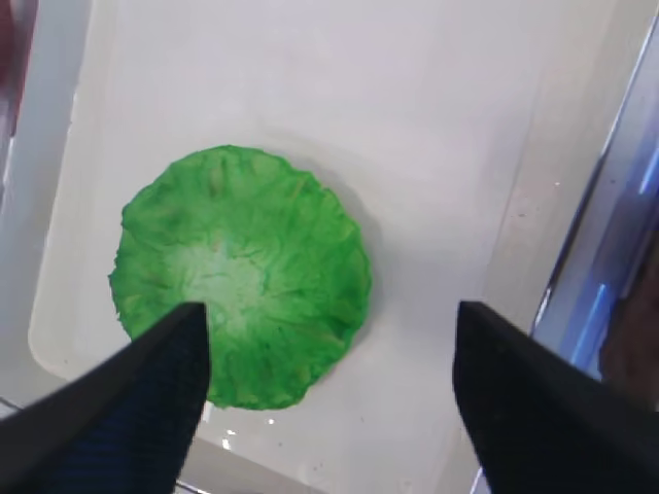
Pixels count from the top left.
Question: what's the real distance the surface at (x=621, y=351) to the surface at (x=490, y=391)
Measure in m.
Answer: around 0.069 m

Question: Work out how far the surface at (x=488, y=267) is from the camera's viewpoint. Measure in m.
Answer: around 0.222 m

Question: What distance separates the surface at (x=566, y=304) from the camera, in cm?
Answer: around 21.7 cm

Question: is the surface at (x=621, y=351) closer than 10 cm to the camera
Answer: no

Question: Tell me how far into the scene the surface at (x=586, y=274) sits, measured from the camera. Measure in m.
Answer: around 0.214 m

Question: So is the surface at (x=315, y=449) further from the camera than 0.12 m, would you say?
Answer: yes

